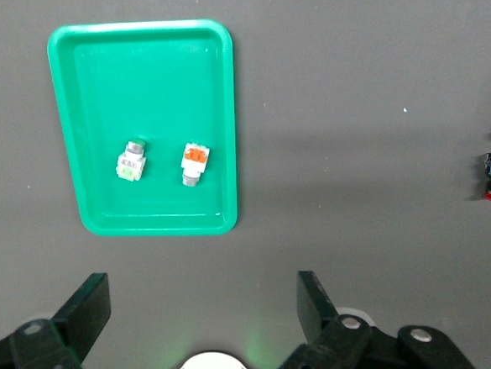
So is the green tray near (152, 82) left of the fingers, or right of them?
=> left
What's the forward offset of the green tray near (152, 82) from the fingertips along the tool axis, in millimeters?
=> 348
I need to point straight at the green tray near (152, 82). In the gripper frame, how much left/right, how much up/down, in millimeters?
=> 101 to the left and 167 up
